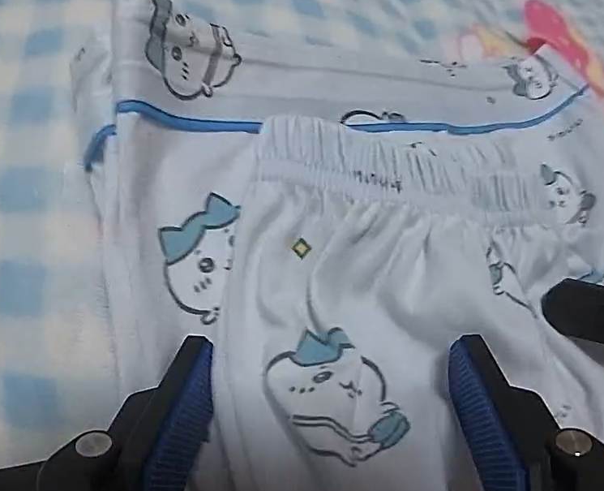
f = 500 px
Less than 30 centimeters from the camera: is that where point (202, 290) is?
(A) No
(B) Yes
(B)
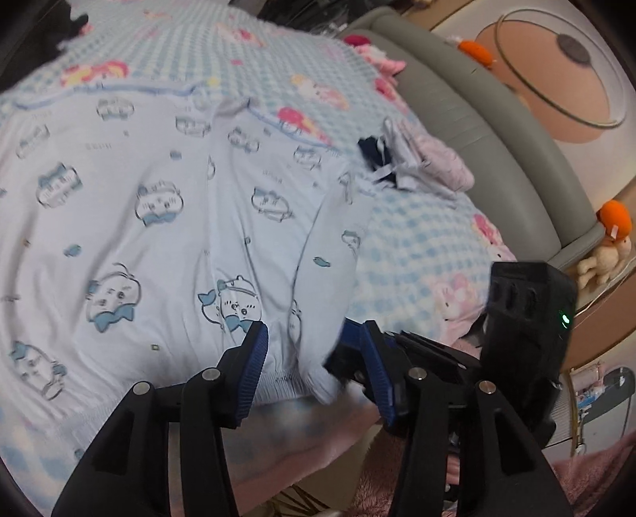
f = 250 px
Less than 70 centimeters from the camera: is that where point (233, 93) is?
(A) No
(B) Yes
(B)
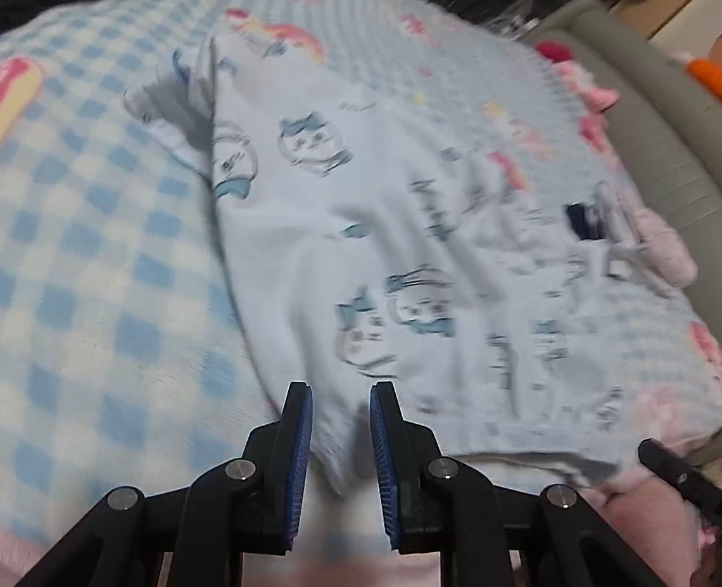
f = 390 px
Less than 22 centimeters from the camera: is that where point (208, 246) is?
(A) Yes
(B) No
(A)
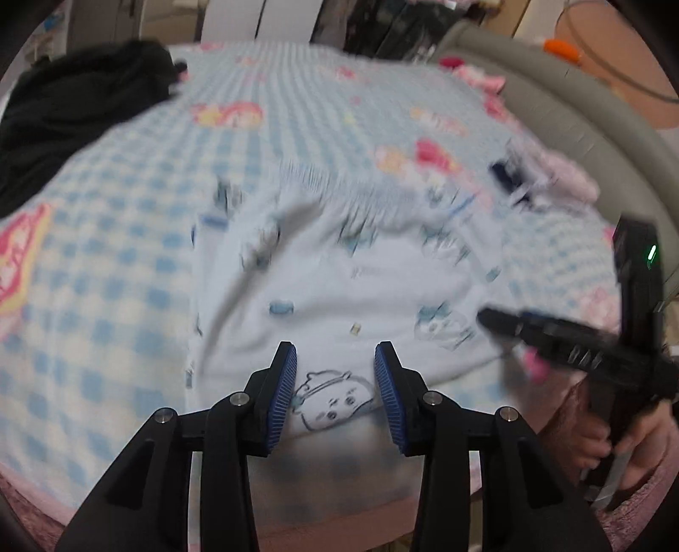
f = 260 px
Less than 5.8 centimeters from the camera: is that where point (346, 499) is?
(A) No
(B) Yes
(A)
